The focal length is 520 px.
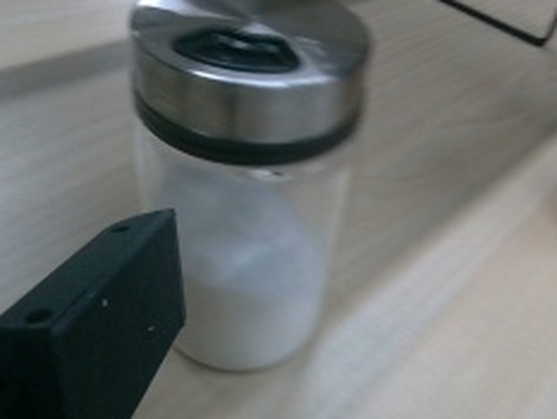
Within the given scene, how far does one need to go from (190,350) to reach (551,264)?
186 millimetres

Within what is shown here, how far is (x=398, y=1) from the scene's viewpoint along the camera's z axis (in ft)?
1.636

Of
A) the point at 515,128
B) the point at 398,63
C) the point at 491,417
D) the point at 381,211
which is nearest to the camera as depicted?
the point at 491,417

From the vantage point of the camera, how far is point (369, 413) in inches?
7.74

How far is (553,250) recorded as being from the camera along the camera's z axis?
10.49 inches

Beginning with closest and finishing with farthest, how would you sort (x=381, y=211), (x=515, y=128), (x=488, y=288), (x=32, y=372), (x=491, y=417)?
(x=32, y=372)
(x=491, y=417)
(x=488, y=288)
(x=381, y=211)
(x=515, y=128)

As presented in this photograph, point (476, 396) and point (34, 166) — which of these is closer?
point (476, 396)

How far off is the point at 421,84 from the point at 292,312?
10.00 inches

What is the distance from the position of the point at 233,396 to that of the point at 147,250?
13.0cm

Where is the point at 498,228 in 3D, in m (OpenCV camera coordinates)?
(0.122, 0.011, 0.276)

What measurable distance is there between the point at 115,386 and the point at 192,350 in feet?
0.418

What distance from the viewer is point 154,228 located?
3.54 inches

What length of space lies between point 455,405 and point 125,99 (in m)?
0.255

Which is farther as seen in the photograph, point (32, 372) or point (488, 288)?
point (488, 288)

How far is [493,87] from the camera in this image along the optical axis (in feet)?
1.284

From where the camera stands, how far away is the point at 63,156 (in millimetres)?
288

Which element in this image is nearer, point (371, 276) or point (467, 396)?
point (467, 396)

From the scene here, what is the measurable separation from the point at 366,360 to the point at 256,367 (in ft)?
0.147

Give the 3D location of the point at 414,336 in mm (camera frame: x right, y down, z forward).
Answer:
(60, 55, 222)

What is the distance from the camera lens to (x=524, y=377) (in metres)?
0.211

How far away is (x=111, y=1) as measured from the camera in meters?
0.425

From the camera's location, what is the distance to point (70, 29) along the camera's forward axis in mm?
386

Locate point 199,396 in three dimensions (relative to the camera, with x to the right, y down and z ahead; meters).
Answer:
(-0.028, 0.068, 0.198)
